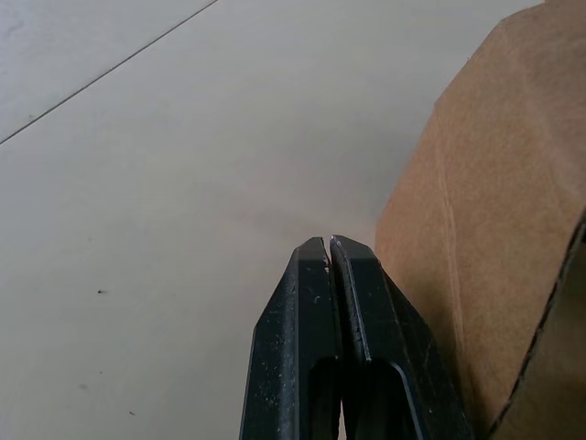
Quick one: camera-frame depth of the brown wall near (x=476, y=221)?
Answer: 7.1 cm
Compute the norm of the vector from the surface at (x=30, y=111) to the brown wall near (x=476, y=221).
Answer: 17.0 cm
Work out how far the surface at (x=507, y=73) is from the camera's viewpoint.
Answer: 7.9 cm
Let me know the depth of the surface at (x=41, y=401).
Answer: 9.1 cm
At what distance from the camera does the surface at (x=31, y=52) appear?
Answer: 16.8 cm
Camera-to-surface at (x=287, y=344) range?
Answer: 6.1 cm
